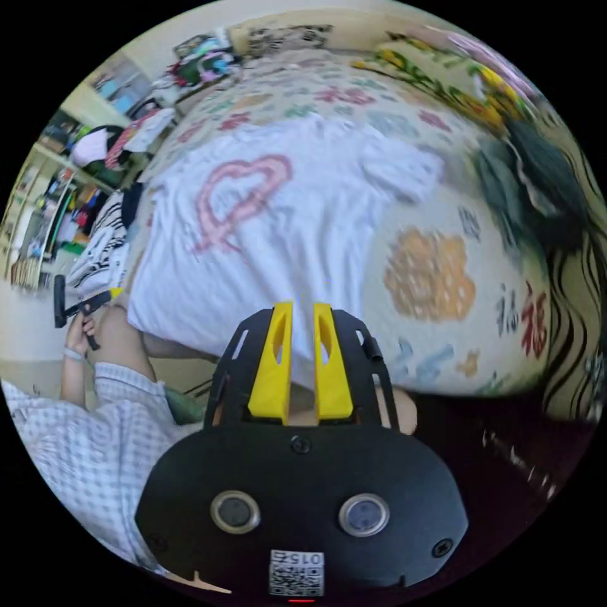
Need depth of the point at column 265, row 294 from the camera. No need to be exact. Use a full sentence.
Answer:
In this image, the depth of the point at column 265, row 294 is roughly 32 cm.
The point at column 238, row 217 and the point at column 375, row 313: which is further from the camera? Use a full sentence.
Answer:
When the point at column 238, row 217 and the point at column 375, row 313 are compared by camera distance, the farther is the point at column 238, row 217.
Please tell me the depth of the point at column 203, row 172 as seen from the camera. No need to be exact. Use a full sentence.
Answer:
From where the picture was taken, the point at column 203, row 172 is about 39 cm away.
For this image, determine the depth of the point at column 254, row 304. No need to be exact. Use a full sentence.
Answer:
The estimated depth of the point at column 254, row 304 from the camera is 32 cm.
is the camera less than 20 cm away from the point at column 448, row 301
Answer:
No
What's the camera's distance to the point at column 187, row 202? No need to be exact. Use a full sentence.
Answer:
The point at column 187, row 202 appears at a camera distance of 38 cm.
